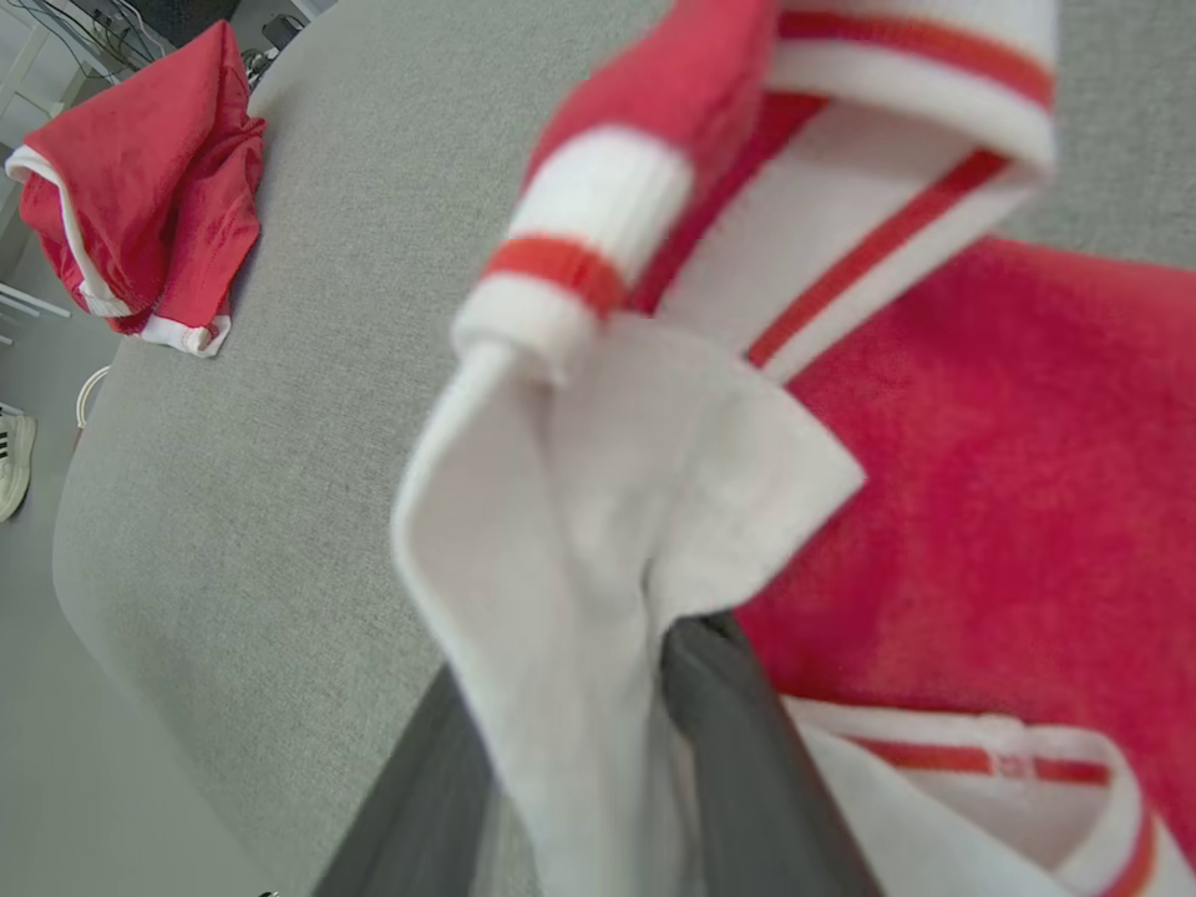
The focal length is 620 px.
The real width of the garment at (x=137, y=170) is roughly 12.1 centimetres.
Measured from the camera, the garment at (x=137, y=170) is 30.0 centimetres away.
